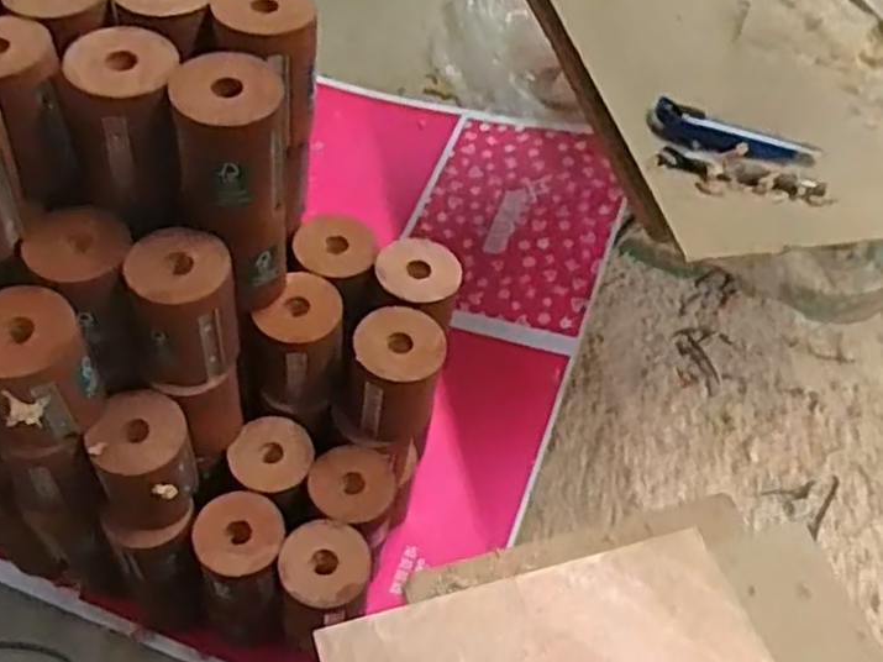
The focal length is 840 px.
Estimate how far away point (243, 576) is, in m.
0.758
